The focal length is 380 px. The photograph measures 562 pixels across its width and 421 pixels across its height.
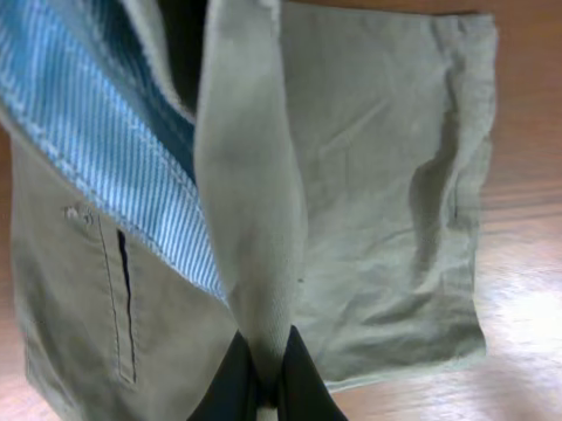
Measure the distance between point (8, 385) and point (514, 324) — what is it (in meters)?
0.396

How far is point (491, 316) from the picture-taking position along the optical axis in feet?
0.972

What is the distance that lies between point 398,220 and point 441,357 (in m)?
0.116

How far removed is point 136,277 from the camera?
0.920 feet

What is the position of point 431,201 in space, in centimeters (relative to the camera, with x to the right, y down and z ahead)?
(11.0, -0.6, 28.1)

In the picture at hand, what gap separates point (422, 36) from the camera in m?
0.264

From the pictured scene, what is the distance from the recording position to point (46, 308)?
0.925 ft

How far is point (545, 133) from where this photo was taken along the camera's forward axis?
0.278 metres

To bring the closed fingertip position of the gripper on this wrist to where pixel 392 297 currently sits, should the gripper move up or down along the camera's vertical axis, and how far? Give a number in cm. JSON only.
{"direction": "down", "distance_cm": 3.2}

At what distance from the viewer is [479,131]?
0.275 meters

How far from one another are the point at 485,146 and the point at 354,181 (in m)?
0.098

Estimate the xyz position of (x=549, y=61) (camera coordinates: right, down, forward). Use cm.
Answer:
(19.0, -10.6, 27.1)

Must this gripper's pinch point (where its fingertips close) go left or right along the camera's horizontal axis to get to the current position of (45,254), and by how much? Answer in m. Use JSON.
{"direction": "left", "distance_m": 0.171}

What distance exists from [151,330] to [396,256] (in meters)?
0.193

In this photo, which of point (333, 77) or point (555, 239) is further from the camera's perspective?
point (555, 239)

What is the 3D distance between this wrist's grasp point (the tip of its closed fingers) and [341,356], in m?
0.221

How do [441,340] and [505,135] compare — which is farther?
[441,340]

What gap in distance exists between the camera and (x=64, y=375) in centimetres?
29.0

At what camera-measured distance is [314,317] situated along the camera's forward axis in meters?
0.290

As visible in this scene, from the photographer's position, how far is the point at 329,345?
29.4 cm

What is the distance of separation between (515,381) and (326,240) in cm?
19.5

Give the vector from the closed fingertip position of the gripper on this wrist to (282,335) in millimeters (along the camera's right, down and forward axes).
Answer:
(4, -6, -10)

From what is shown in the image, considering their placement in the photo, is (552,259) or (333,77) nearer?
(333,77)

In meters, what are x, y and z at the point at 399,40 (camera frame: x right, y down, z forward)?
(0.082, -0.118, 0.264)

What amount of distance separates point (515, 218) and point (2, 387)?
41.3cm
